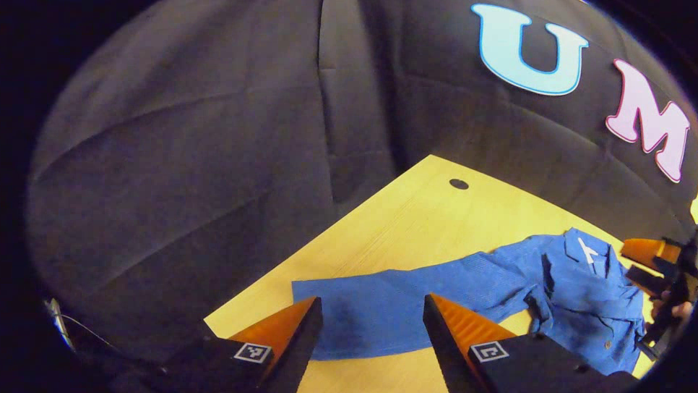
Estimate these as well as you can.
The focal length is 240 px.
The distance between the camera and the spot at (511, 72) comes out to 39.7 cm.
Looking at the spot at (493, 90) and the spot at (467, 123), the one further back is the spot at (467, 123).
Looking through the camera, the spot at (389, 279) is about 29.5 cm away.
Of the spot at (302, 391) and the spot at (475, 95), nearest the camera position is the spot at (302, 391).
